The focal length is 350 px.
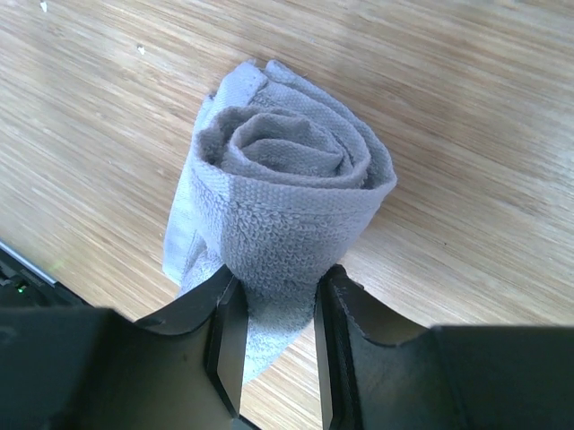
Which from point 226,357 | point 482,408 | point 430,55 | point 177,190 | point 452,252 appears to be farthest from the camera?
point 177,190

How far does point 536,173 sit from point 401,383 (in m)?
0.097

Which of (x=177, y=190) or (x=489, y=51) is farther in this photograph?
(x=177, y=190)

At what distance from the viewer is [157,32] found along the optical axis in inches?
5.92

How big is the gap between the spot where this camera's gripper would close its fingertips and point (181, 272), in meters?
0.094

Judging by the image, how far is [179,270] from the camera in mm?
217

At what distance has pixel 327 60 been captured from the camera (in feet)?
0.400

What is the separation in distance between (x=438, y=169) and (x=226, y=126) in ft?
0.243

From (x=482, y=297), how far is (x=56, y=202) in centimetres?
29.3

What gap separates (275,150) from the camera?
0.361 feet

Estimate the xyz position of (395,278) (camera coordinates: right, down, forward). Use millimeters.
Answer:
(47, 28, 153)

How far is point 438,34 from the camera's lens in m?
0.103

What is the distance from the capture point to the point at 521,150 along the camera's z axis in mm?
107

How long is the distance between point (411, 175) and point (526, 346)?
101 mm

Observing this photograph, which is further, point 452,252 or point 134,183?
point 134,183

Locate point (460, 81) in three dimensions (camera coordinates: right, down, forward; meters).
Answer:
(0.052, -0.041, 0.106)

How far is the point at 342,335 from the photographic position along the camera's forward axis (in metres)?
0.067

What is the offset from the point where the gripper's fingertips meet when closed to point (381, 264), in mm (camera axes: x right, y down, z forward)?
(44, 4, 4)

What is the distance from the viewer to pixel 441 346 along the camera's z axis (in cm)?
3.3

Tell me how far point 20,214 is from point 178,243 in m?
0.213

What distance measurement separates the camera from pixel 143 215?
222 mm

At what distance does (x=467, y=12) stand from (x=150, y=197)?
18.0 centimetres

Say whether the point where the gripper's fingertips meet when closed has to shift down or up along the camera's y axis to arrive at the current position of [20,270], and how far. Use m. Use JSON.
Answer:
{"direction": "down", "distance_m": 0.041}

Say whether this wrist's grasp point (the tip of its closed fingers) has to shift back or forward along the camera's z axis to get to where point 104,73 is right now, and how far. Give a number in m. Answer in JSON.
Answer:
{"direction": "forward", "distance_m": 0.028}

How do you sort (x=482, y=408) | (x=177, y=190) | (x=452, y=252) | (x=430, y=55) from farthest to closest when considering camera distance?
(x=177, y=190)
(x=452, y=252)
(x=430, y=55)
(x=482, y=408)

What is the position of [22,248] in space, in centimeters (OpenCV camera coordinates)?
(-27.4, 3.5, 35.8)

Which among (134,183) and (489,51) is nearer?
(489,51)
